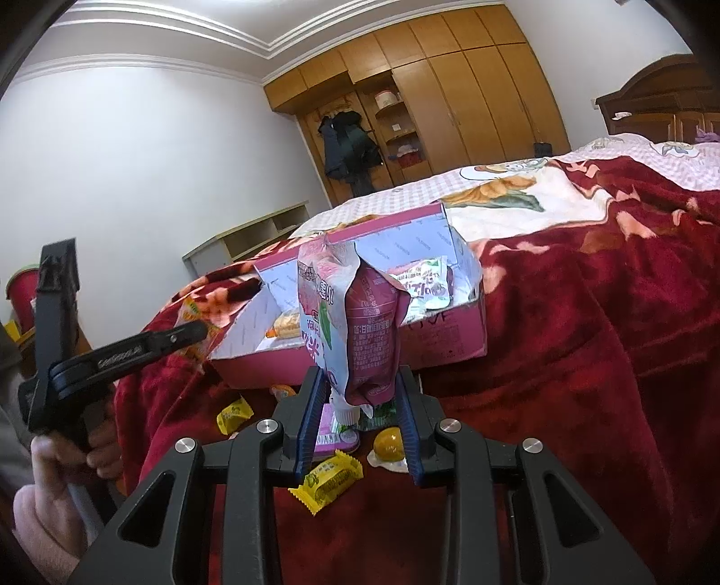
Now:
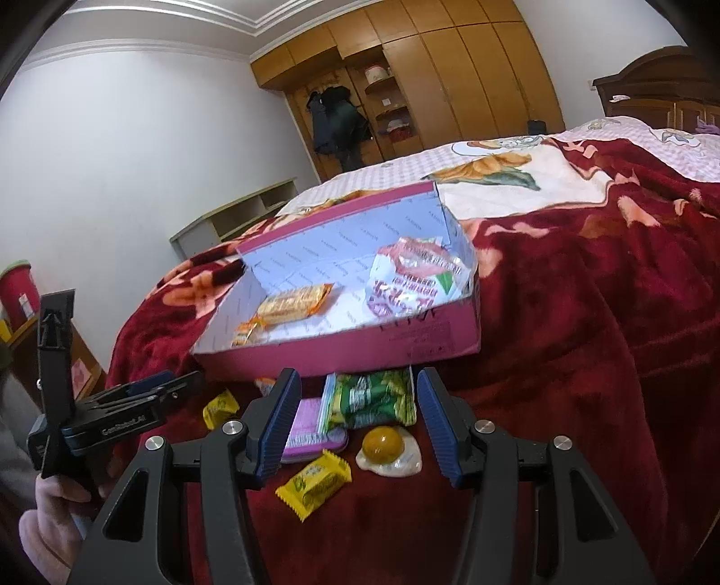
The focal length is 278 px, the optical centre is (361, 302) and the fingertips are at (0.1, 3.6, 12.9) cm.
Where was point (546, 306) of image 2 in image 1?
[546, 315]
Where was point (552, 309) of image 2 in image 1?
[552, 317]
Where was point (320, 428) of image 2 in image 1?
[333, 430]
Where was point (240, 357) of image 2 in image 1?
[258, 364]
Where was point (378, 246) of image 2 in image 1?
[389, 266]
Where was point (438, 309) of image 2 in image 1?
[448, 312]
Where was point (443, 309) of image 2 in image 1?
[452, 313]
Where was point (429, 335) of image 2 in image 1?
[440, 338]
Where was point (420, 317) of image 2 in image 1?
[431, 320]
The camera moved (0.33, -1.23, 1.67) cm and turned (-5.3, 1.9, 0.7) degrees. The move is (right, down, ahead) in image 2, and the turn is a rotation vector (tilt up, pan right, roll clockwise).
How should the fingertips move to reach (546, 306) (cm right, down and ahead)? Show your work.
Match in image 1: (546, 315)
Lens distortion: large, but it has little effect on this depth
Corrected for the turn = (546, 315) rotated by (5.3, -1.9, -0.7) degrees = (533, 287)
Shift in y = 287 - 306 = -19 px
Pixels from centre = 287 - 302 = -15 px
Depth = (focal length * move down - pixels from centre * move ahead) / shift = (278 * (-1.23) - (-15) * 1.67) / (-19) = (-341.94 - (-25.05)) / (-19) = -316.89 / (-19) = 16.7 cm
Right of the camera: about 13.3 cm
Down from the camera: about 0.3 cm
Offset = (right, down, depth) - fingertips = (13.3, 0.3, 16.7) - (0.1, 3.6, 12.9) = (13.2, -3.3, 3.8) cm
If I closed now, would that point be between the fingertips? no
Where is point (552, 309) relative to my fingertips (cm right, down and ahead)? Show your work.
Match in image 1: (552, 317)
Lens distortion: large, but it has little effect on this depth
Corrected for the turn = (552, 317) rotated by (5.3, -1.9, -0.7) degrees = (539, 289)
Shift in y = 289 - 309 = -20 px
Pixels from centre = 289 - 302 = -13 px
Depth = (focal length * move down - pixels from centre * move ahead) / shift = (278 * (-1.23) - (-13) * 1.67) / (-20) = (-341.94 - (-21.71)) / (-20) = -320.23 / (-20) = 16.0 cm
Right of the camera: about 13.4 cm
Down from the camera: about 0.5 cm
Offset = (right, down, depth) - fingertips = (13.4, 0.5, 16.0) - (0.1, 3.6, 12.9) = (13.3, -3.1, 3.1) cm
If I closed now, would that point be between the fingertips? no
